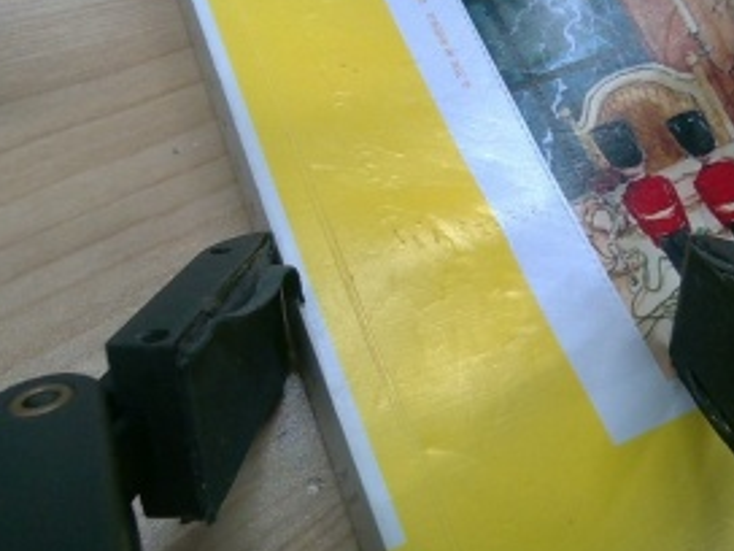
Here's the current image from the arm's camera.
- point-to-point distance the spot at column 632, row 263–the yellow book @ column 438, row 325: 0.037 metres.
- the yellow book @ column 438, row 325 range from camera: 0.089 metres.
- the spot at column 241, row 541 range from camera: 0.091 metres.
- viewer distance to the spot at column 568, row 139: 0.107 metres.
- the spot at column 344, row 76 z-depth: 0.111 metres.
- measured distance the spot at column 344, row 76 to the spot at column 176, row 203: 0.041 metres.
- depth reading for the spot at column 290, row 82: 0.109 metres.
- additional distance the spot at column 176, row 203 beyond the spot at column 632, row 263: 0.023 metres.
